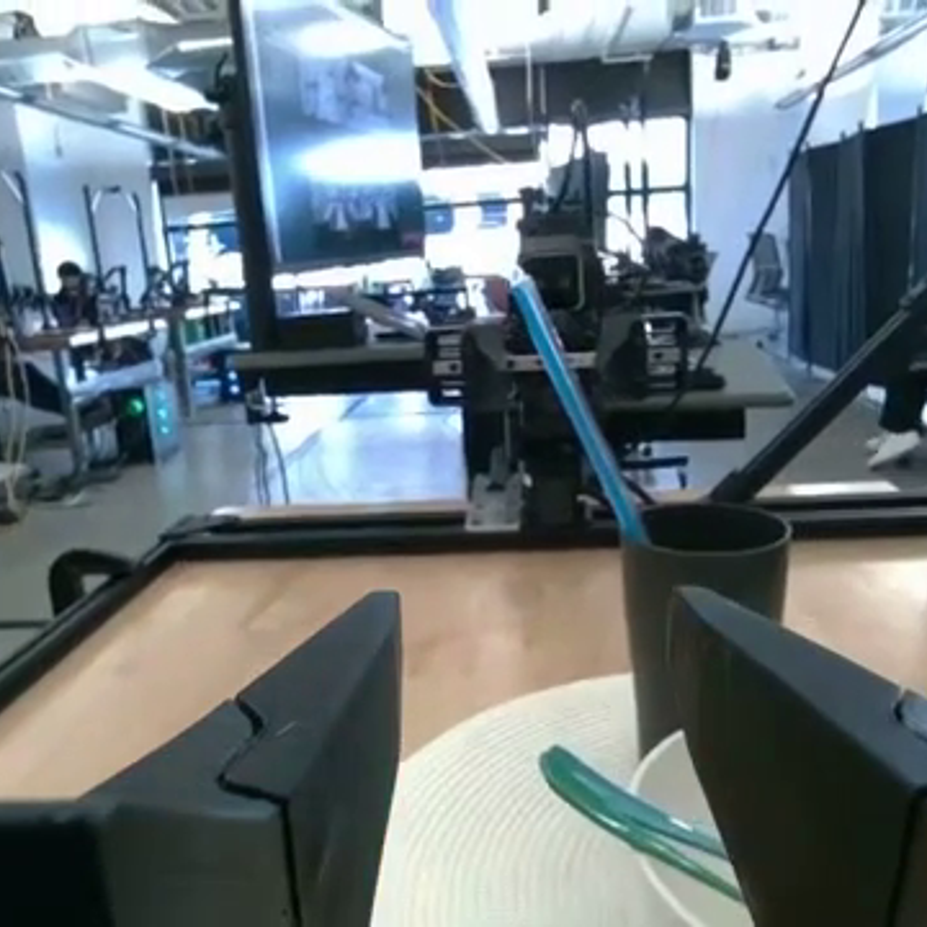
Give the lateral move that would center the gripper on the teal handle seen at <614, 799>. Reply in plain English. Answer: 4.4 cm right to line up with the teal handle seen at <614, 799>.
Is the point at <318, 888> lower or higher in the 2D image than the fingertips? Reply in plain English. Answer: In the 2D image, the point at <318, 888> appears lower than the fingertips.
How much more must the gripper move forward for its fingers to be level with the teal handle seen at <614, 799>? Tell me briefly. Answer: 12.8 cm or so.
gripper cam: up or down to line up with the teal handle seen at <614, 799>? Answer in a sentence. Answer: Go down to aim at the teal handle seen at <614, 799>.
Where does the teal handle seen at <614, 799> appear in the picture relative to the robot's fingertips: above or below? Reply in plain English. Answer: The teal handle seen at <614, 799> appears below the robot's fingertips in the picture.
